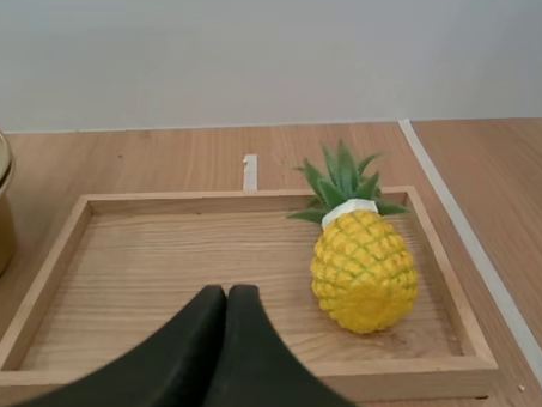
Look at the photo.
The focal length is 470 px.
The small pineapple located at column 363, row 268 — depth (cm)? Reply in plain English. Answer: I'd estimate 24.1 centimeters.
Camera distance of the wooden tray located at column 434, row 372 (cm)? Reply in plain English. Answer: Somewhere near 23.8 centimeters.
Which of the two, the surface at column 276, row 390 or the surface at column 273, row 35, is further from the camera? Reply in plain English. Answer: The more distant is the surface at column 273, row 35.
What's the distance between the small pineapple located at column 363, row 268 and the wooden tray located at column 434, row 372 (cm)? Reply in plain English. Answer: Around 6.4 centimeters.
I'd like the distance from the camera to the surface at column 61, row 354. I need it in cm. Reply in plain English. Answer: The camera is 26.9 centimeters from the surface at column 61, row 354.
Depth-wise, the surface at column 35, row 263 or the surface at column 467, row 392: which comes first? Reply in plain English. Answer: The surface at column 467, row 392 is closer to the camera.
